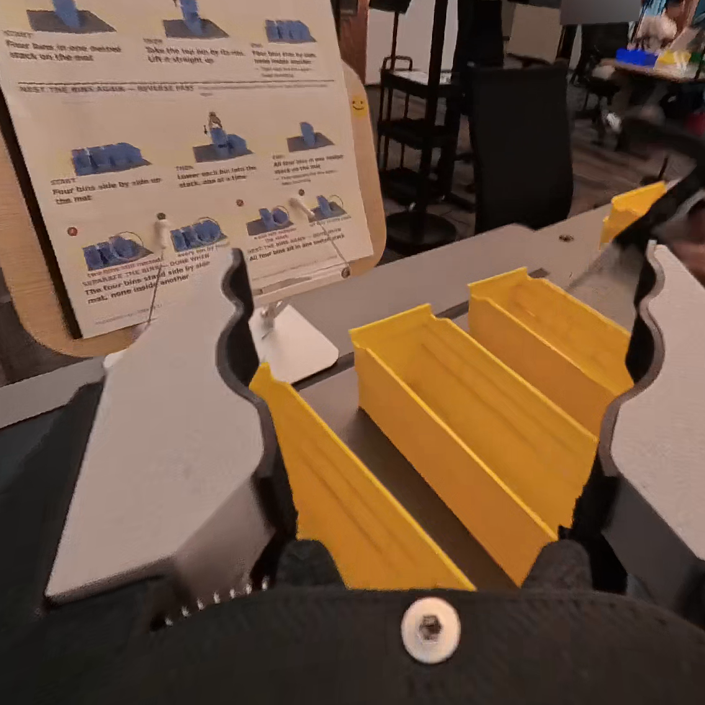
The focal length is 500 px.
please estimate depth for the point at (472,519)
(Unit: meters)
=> 0.448 m.
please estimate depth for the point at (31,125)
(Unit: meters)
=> 0.385 m.
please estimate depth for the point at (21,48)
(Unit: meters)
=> 0.371 m.
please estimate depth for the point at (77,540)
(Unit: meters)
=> 0.074 m.
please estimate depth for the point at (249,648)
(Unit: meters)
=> 0.056 m.
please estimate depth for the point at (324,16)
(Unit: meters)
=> 0.472 m.
